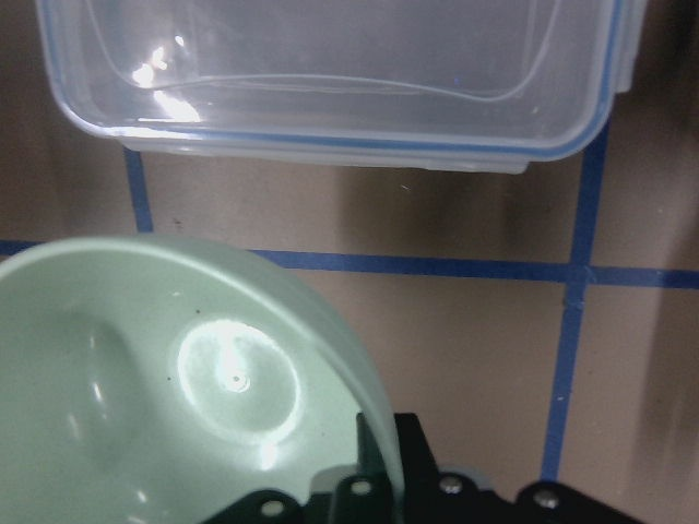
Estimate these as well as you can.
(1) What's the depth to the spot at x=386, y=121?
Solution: About 249 millimetres.
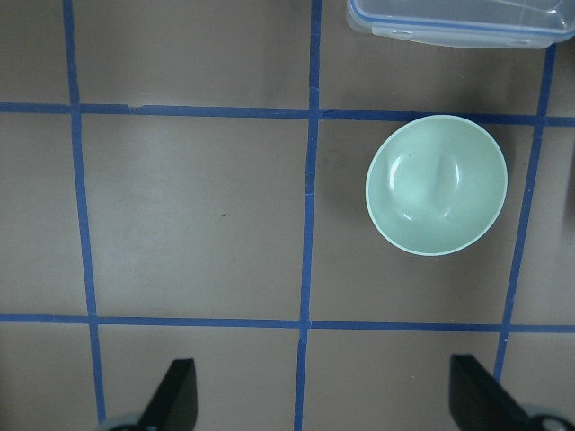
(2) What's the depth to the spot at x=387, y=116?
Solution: About 437 millimetres.
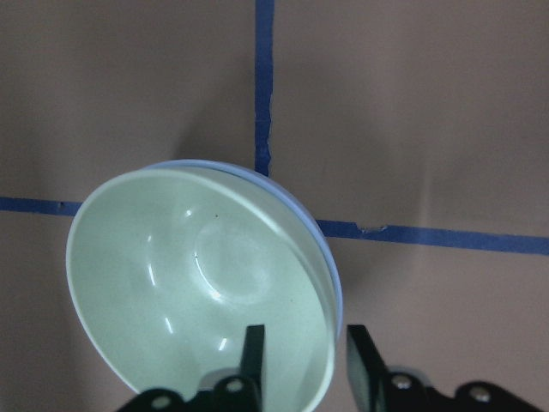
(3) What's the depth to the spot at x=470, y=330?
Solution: About 229 millimetres.
